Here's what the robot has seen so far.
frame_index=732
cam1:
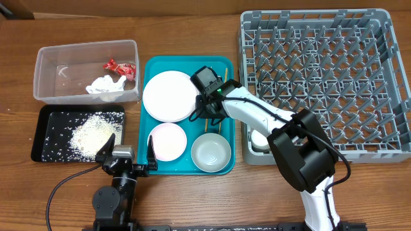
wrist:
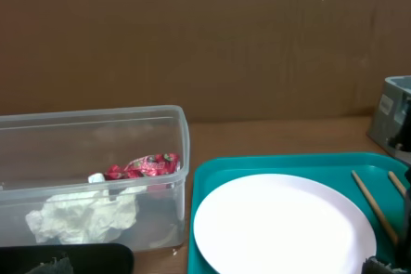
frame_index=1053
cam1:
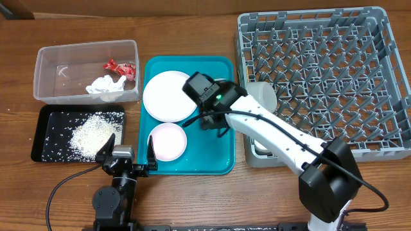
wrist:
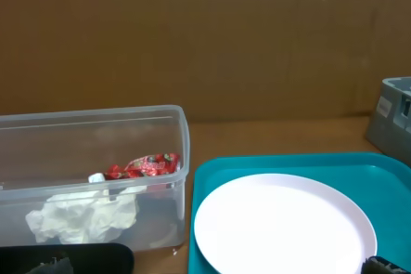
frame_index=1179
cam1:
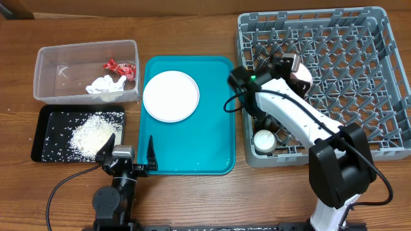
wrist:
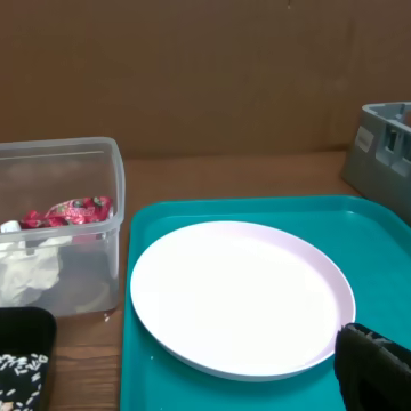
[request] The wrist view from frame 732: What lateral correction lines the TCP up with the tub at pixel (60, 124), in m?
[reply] 0.215 metres to the left
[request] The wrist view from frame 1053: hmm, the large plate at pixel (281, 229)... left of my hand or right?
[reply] right
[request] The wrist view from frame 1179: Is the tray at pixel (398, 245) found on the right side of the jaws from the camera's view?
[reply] yes
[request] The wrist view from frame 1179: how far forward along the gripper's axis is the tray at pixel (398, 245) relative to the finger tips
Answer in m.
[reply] roughly 0.268 metres
